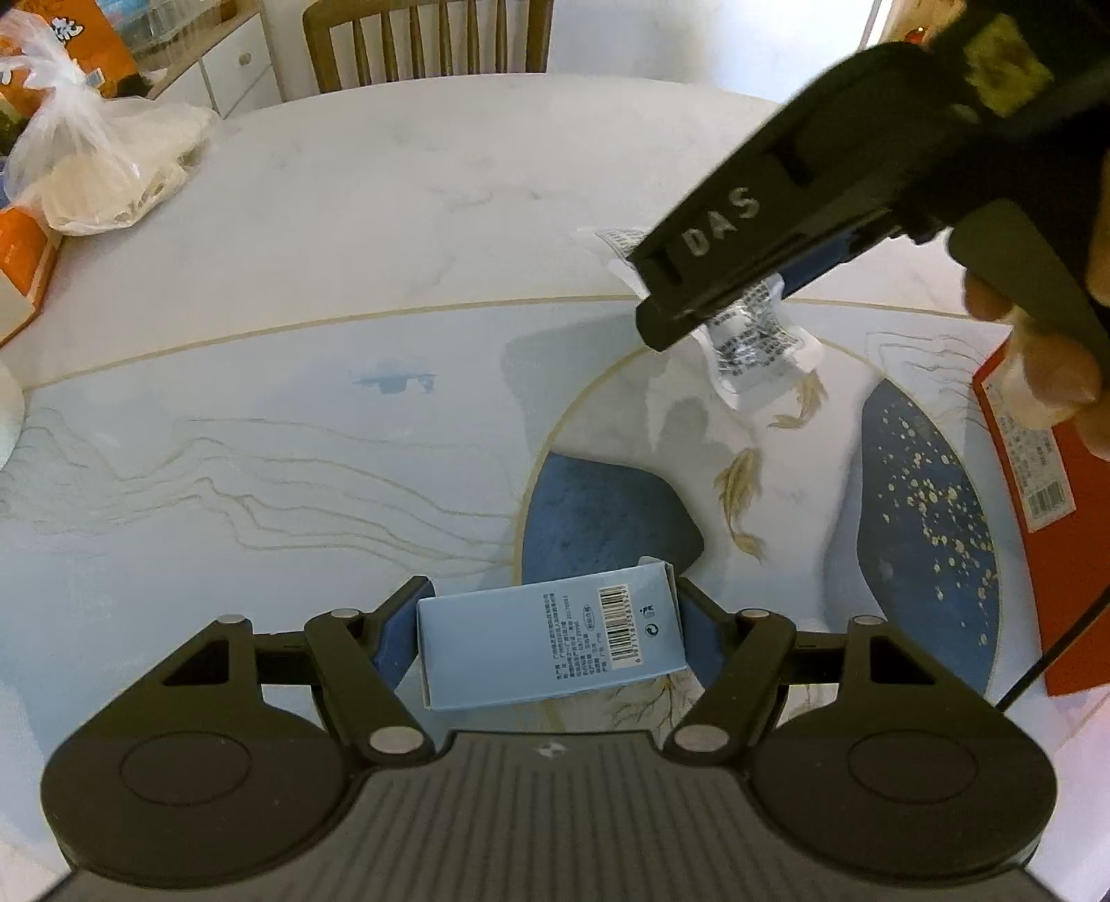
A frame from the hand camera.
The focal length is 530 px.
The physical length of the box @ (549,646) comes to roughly 6.5 centimeters.
